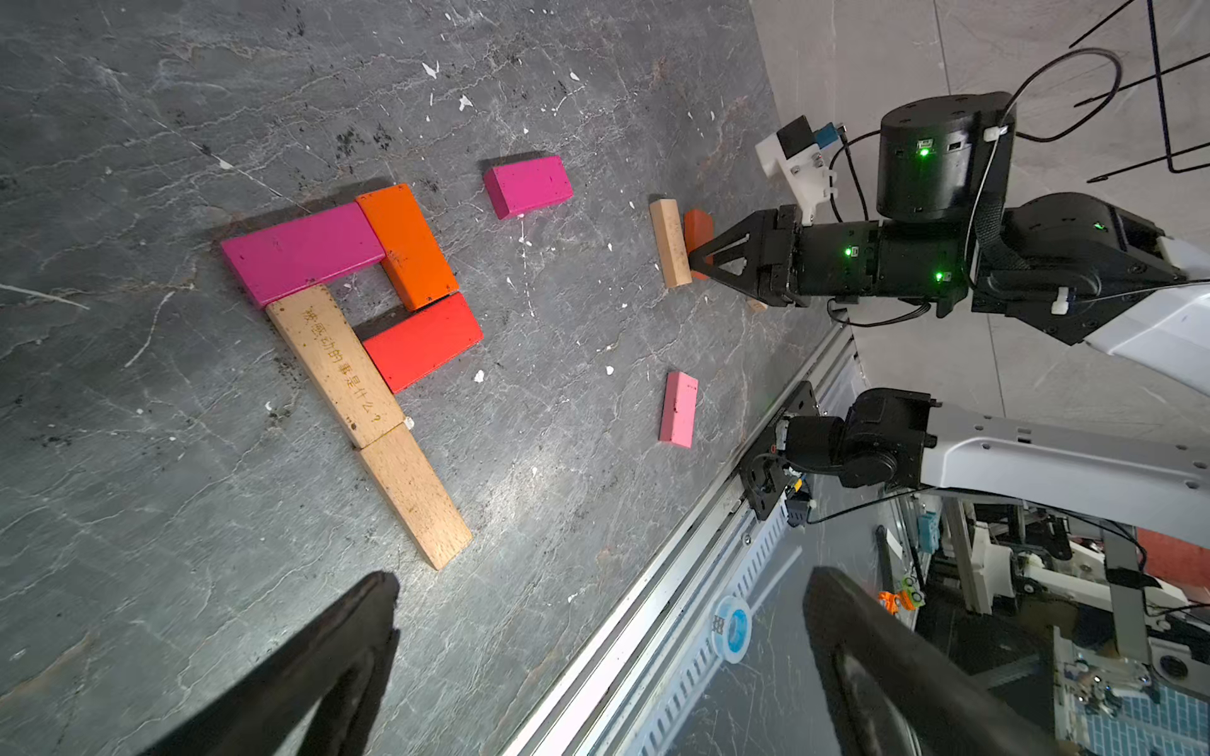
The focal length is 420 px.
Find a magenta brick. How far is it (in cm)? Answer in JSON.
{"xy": [527, 184], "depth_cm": 28.2}
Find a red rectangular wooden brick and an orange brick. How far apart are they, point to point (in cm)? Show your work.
Red rectangular wooden brick: pixel (422, 342), depth ≈ 22.7 cm
Orange brick: pixel (418, 269), depth ≈ 22.9 cm
Offset across the image ≈ 3.7 cm
Depth offset = 22.9 − 22.7 = 0.2 cm
Straight-line distance = √(offset across the image² + depth offset²) = √(3.7² + 0.2²) = 3.7 cm
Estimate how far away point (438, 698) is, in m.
0.233
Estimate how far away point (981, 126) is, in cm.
25.6
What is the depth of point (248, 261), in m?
0.181
